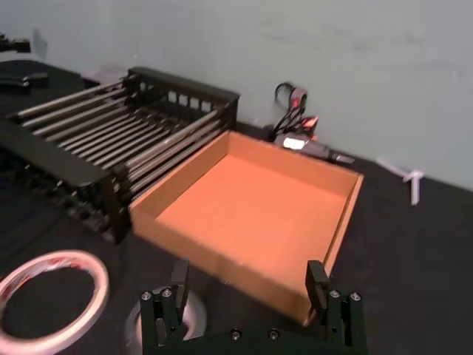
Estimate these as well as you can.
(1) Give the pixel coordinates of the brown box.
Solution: [251, 214]
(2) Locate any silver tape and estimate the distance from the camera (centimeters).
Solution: [195, 316], 23.9 cm
